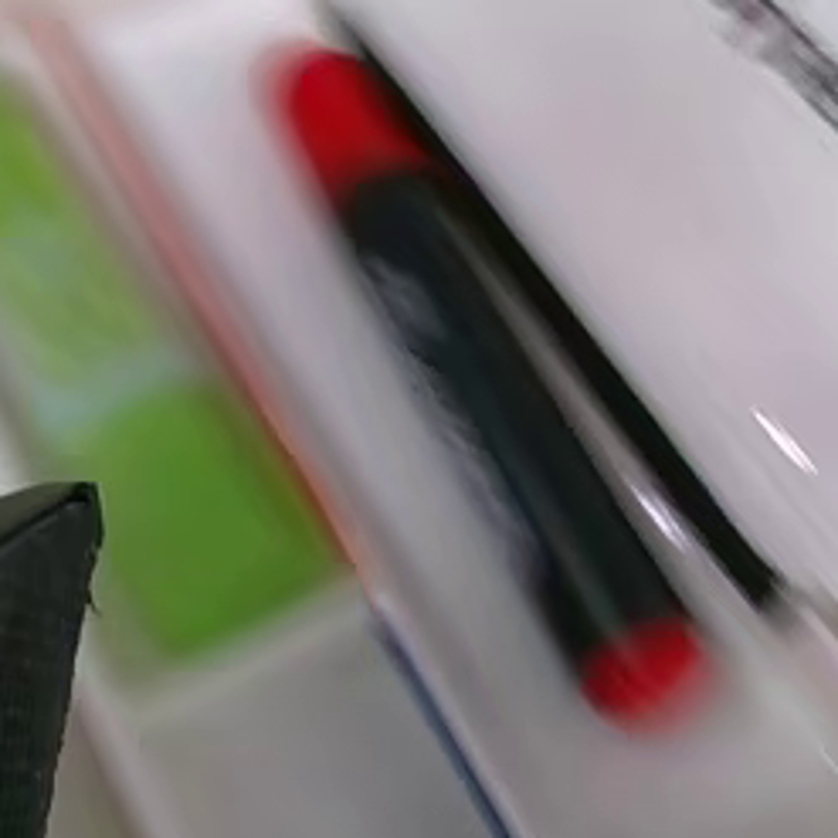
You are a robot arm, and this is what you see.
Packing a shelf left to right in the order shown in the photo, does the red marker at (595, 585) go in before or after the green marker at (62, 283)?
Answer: After.
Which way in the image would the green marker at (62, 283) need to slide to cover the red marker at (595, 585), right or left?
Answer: Right.
